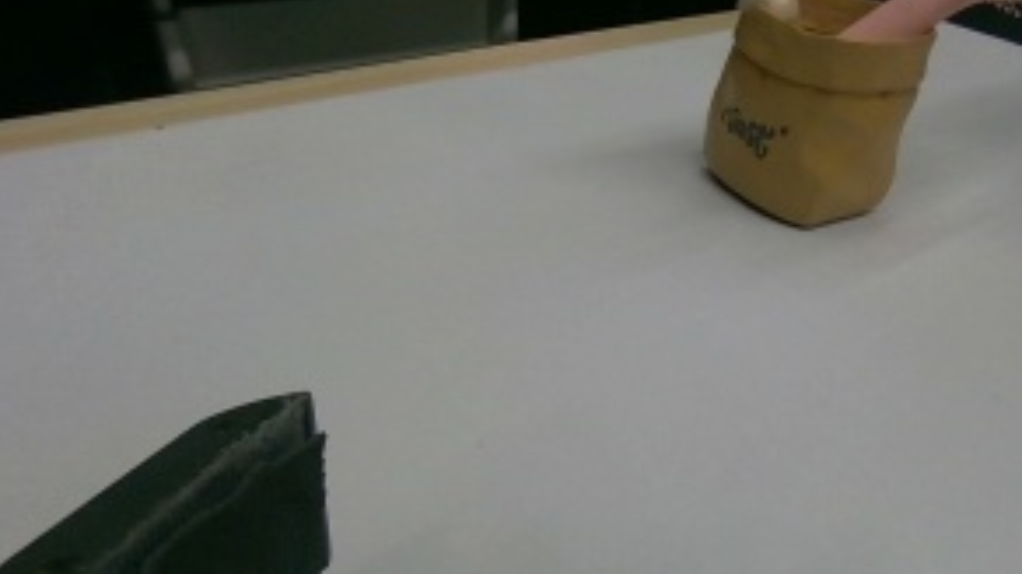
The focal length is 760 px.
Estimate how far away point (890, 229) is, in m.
0.331
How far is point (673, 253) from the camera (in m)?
0.296
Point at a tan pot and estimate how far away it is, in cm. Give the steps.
Pixel: (813, 96)
Edges: (721, 75), (897, 134)
Apparent size = √((897 − 721)² + (134 − 75)²) = 186 px
Physical size ≈ 7.6 cm
Depth = focal length × physical size ÷ apparent size = 760 × 7.6 ÷ 186 = 31.1 cm
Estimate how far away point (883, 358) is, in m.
0.257
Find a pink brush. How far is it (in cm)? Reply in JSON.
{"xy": [922, 1], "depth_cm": 29.0}
